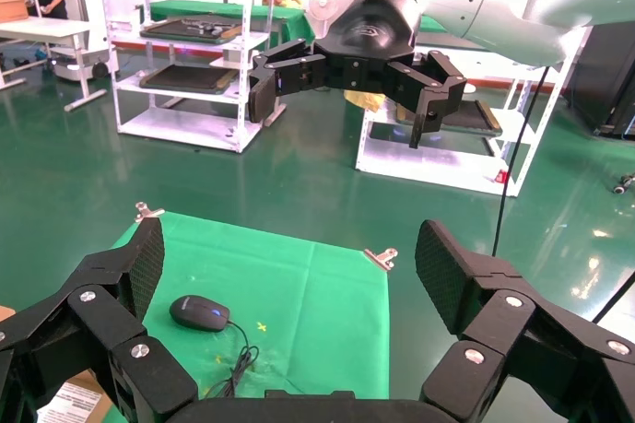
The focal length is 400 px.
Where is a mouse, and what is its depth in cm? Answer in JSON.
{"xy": [197, 312], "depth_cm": 68.3}
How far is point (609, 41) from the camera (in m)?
2.739
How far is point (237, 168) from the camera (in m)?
2.129
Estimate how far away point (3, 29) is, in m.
2.675
